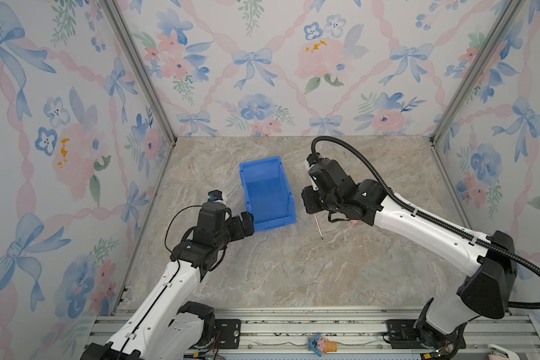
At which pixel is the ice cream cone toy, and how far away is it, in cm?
(321, 346), 71.0 cm
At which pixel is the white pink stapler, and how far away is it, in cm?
(497, 354), 71.1 cm
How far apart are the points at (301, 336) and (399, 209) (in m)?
0.50
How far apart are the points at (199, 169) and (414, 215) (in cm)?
86.5
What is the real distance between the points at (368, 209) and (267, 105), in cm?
73.6
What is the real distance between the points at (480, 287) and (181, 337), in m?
0.56
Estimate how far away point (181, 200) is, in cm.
102.8
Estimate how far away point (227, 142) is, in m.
1.21
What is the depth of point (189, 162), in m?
1.15
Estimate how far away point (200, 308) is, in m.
0.68
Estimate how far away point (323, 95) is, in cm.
109.1
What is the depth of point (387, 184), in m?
1.08
